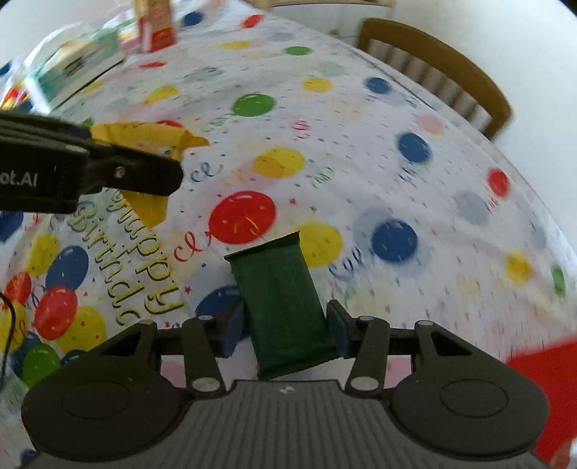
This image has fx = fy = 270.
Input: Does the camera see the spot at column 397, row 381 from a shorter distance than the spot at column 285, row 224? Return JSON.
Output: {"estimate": true}
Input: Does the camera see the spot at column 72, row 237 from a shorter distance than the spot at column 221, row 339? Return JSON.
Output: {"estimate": false}
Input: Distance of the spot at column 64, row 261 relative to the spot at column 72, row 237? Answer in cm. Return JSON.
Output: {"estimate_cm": 2.2}
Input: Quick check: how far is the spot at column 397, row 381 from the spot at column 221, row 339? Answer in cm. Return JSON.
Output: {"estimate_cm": 12.8}
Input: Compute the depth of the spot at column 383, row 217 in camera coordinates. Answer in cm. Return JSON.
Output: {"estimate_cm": 20.9}
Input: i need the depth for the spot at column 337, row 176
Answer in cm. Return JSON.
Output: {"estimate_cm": 22.4}
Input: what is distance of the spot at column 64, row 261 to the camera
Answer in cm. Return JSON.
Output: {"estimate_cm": 16.5}
